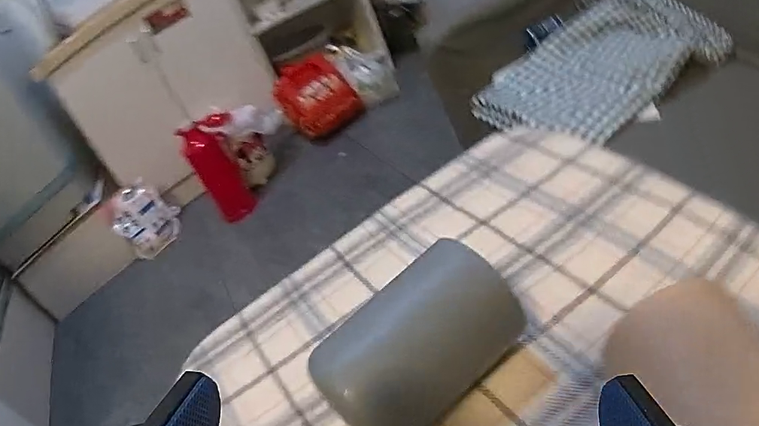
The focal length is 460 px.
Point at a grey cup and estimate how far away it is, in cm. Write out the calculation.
Pixel: (417, 339)
Opposite edges: (343, 419), (494, 268)
Size in pixels = √((494 - 343)² + (419 - 268)²) = 214 px
Actual size ≈ 10.4 cm
Distance = focal length × actual size / size in pixels = 460 × 10.4 / 214 = 22.4 cm
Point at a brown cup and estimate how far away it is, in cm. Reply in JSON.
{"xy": [702, 356], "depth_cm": 14.6}
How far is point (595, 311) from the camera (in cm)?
26.3
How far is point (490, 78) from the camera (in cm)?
91.8
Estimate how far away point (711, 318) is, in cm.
15.7
